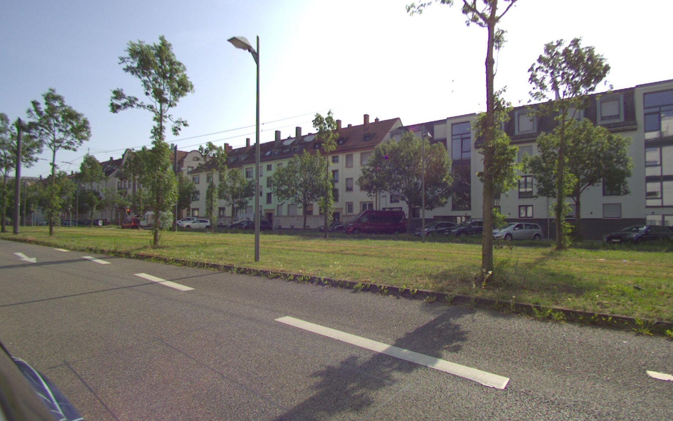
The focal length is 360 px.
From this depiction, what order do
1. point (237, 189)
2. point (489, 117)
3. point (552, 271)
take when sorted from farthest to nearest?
point (237, 189) > point (552, 271) > point (489, 117)

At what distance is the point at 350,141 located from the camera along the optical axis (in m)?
50.0

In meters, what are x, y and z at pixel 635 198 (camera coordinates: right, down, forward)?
(24.87, -0.99, 30.35)

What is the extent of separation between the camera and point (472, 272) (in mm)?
8394

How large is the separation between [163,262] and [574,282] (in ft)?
36.5

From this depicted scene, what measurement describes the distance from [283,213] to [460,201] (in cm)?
2550

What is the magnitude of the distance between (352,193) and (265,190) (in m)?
16.5

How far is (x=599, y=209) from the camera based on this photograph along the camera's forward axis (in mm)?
31793

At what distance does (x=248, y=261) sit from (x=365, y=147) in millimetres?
37187

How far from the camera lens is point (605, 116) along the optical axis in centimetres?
3224

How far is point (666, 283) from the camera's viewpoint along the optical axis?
6.76 meters

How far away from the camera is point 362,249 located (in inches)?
595

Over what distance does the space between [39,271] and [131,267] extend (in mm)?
2216

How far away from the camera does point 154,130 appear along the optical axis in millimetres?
14565

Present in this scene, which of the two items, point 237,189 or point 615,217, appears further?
point 237,189

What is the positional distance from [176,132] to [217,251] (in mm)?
5953

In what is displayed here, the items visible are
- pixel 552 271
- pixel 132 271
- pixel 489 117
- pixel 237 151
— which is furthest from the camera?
pixel 237 151

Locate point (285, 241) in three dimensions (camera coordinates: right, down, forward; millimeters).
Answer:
(-2891, 1710, 20521)

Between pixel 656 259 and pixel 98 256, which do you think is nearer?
pixel 656 259

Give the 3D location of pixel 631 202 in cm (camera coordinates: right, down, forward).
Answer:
(2465, -63, 3049)

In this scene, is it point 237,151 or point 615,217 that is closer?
point 615,217

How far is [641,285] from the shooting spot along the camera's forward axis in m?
6.44

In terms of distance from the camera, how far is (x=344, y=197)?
48.3 metres
